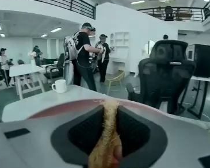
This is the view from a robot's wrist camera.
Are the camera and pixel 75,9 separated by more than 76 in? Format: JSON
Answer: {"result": true}
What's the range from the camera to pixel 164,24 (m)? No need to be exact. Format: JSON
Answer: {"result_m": 2.28}
